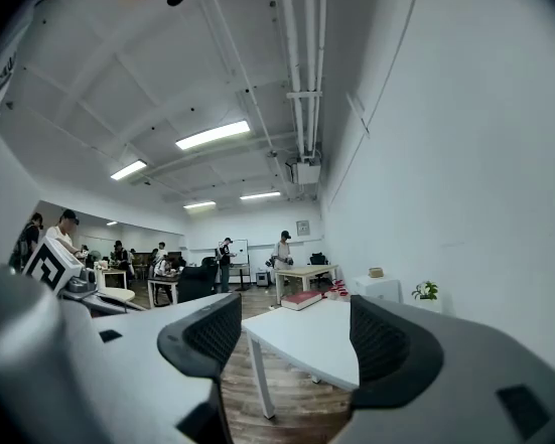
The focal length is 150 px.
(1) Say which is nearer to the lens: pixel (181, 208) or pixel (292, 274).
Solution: pixel (292, 274)
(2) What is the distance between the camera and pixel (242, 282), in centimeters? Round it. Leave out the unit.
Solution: 523
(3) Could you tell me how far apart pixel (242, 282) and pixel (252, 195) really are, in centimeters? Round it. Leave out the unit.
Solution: 305
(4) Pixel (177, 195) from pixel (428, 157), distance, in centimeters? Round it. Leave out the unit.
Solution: 719
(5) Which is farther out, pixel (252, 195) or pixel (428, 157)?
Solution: pixel (252, 195)
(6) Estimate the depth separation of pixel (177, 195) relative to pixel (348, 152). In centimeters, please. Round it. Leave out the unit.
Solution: 393
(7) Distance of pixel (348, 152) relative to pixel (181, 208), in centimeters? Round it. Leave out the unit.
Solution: 711
